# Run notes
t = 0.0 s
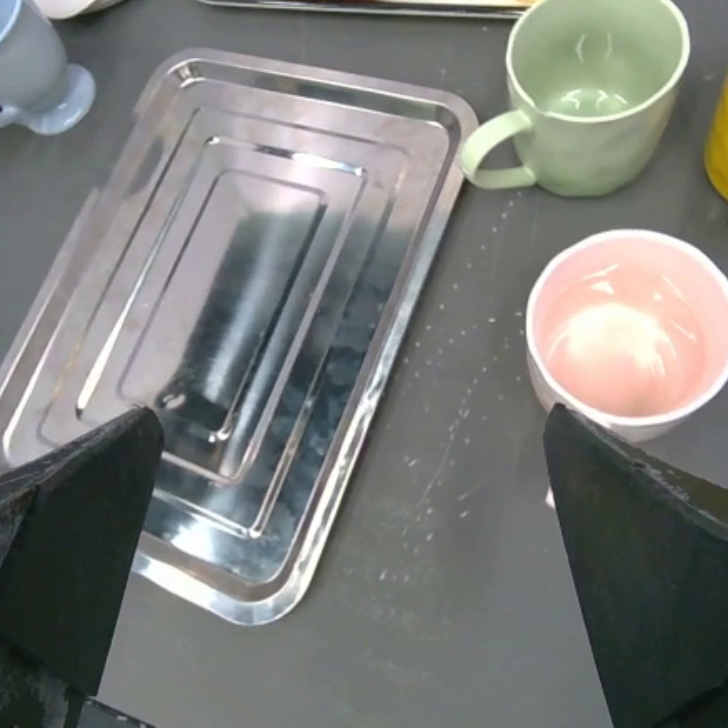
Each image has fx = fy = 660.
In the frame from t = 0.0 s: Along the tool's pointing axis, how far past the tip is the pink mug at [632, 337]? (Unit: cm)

14.8

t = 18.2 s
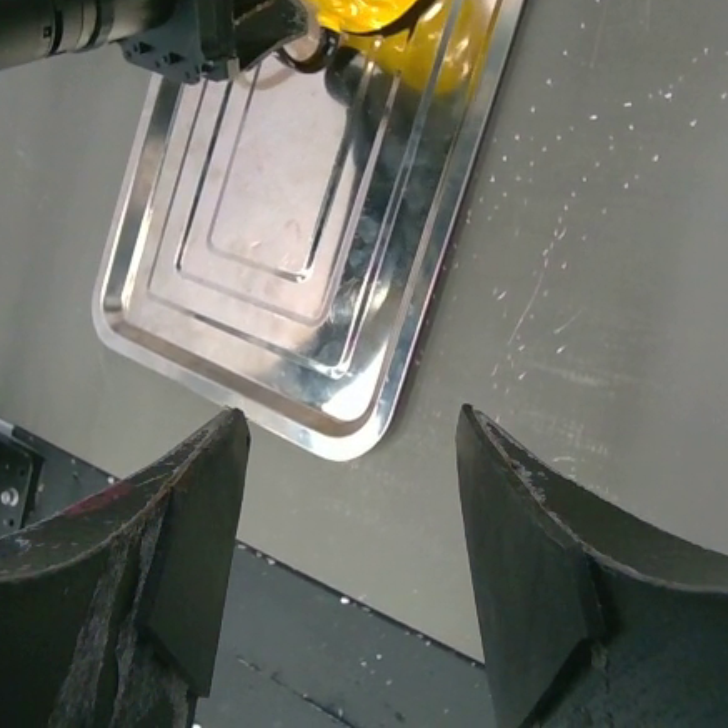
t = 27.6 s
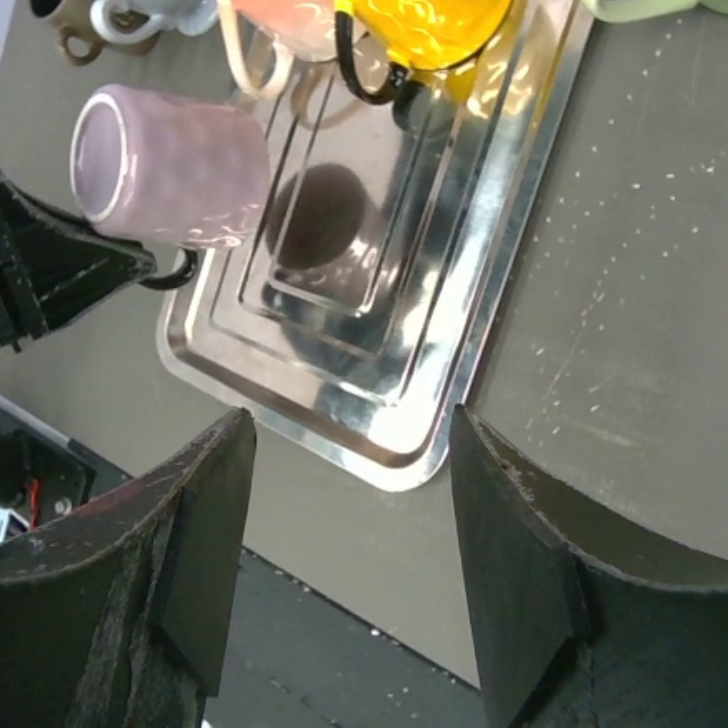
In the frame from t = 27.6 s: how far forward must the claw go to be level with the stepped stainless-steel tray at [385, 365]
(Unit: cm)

15.6

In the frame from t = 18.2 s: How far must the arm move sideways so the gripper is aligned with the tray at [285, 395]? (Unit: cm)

left by 4.5

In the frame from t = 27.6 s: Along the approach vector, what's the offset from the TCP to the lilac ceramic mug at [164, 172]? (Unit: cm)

20.3

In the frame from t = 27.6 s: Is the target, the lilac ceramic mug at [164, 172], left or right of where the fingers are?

left

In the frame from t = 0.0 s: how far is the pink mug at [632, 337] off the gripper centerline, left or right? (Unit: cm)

right by 14.9

